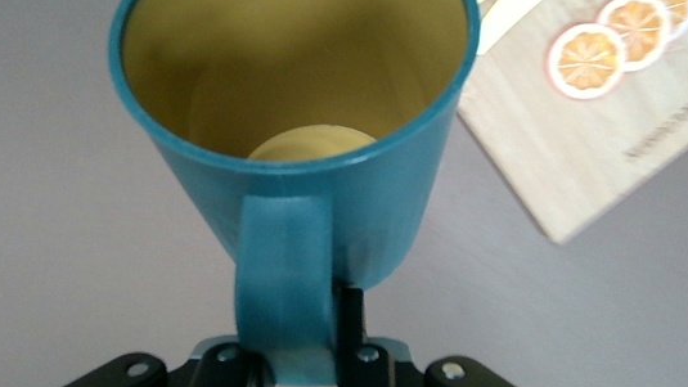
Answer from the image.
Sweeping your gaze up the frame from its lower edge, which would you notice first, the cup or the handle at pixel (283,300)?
The handle

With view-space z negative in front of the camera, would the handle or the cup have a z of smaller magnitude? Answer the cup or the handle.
The handle

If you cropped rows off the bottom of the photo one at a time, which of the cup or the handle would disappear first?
The handle

